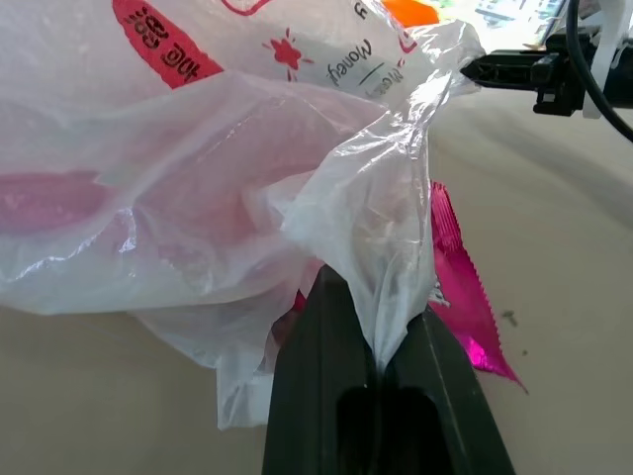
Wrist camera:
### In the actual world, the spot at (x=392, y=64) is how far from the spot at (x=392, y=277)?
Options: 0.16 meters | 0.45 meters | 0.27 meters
0.16 meters

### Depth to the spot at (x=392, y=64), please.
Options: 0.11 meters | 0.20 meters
0.20 meters

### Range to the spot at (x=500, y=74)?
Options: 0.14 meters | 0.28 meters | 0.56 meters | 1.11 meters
0.28 meters

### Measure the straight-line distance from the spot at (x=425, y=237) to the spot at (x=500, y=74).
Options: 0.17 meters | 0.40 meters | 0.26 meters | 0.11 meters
0.26 meters

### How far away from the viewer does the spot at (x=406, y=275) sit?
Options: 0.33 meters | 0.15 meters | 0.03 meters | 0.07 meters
0.07 meters

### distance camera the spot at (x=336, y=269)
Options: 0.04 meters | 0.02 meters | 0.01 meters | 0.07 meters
0.07 meters

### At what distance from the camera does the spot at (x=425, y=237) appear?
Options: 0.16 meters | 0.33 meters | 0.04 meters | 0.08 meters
0.08 meters

